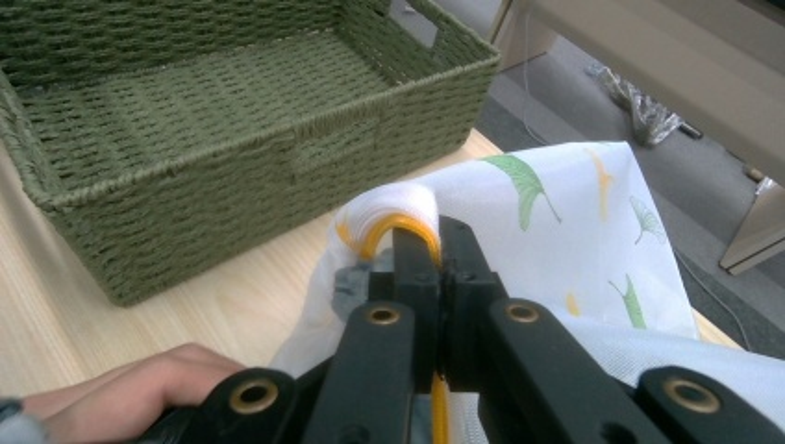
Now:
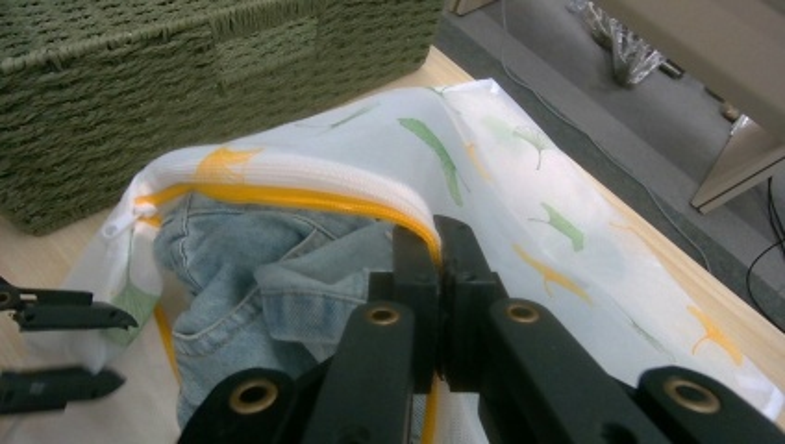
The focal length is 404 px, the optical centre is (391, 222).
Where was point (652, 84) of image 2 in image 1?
[673, 144]
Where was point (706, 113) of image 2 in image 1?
[729, 173]
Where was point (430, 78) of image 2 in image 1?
[468, 155]
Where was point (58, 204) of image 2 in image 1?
[147, 280]
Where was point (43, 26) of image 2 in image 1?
[136, 115]
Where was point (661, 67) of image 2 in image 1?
[682, 128]
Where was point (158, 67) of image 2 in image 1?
[248, 166]
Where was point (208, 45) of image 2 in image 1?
[290, 146]
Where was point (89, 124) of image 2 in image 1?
[186, 215]
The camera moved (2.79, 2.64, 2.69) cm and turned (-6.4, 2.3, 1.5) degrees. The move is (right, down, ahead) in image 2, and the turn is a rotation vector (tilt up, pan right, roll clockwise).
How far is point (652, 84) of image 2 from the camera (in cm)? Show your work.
In image 1: (673, 144)
Lens distortion: small
With the camera's turn undone = (673, 144) rotated by (6.4, -2.3, -1.5) degrees = (654, 91)
Shift in y = 91 - 84 = 7 px, too small to triangulate
Estimated depth ≈ 177.8 cm
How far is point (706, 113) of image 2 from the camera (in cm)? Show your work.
In image 1: (729, 173)
Lens distortion: small
With the camera's turn undone = (729, 173) rotated by (6.4, -2.3, -1.5) degrees = (707, 120)
Shift in y = 120 - 113 = 7 px, too small to triangulate
Estimated depth ≈ 176.1 cm
